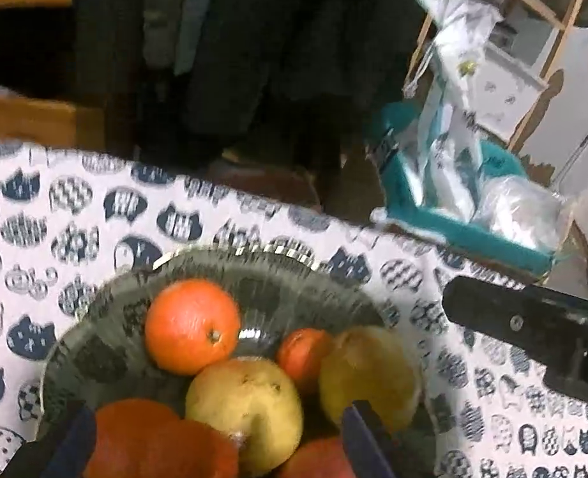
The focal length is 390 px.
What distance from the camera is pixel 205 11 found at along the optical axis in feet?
1.342

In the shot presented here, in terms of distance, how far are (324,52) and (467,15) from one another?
0.734 ft

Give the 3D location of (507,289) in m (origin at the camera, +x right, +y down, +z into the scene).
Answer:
(0.077, 0.015, 0.124)

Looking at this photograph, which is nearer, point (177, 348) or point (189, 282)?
point (177, 348)

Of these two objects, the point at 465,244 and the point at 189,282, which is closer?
the point at 189,282

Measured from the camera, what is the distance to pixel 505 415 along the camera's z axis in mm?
312

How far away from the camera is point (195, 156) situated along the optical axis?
74.8 cm

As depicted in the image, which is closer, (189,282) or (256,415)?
(256,415)

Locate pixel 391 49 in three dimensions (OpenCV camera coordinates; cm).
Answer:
(14.5, -26.5, 49.4)

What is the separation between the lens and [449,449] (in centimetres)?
25.1

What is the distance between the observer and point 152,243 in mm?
298

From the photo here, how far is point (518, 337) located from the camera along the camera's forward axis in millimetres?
112

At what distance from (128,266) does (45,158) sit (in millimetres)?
144

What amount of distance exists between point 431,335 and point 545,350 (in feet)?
0.714

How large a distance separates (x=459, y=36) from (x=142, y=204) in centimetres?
43.8

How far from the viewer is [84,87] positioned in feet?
1.557

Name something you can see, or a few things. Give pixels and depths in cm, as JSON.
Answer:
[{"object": "yellow pear", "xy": [243, 411], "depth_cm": 18.4}, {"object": "green-yellow mango", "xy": [369, 376], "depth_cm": 20.0}, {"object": "grey patterned bowl", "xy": [92, 367], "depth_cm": 23.1}]

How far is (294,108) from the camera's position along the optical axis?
0.602m
